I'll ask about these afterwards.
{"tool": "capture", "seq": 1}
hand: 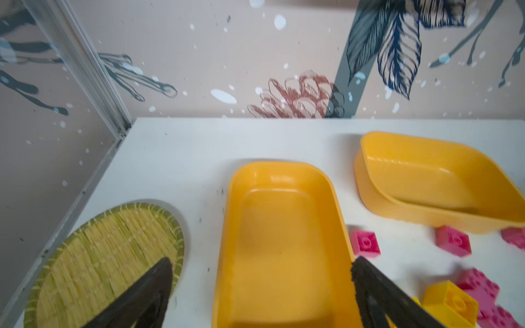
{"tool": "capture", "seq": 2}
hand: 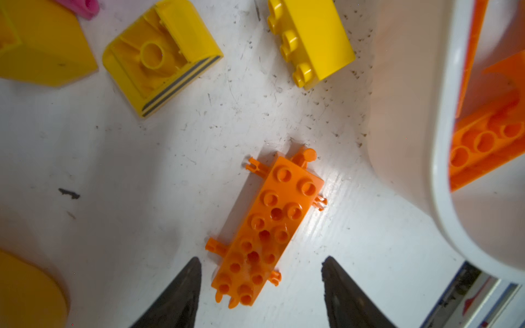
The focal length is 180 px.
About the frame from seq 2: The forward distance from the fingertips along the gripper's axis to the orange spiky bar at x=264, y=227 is 2.2 cm.
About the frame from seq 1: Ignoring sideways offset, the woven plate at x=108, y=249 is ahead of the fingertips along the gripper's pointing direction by 12.8 cm.
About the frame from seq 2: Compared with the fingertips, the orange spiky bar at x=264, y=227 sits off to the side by 0.3 cm to the right.
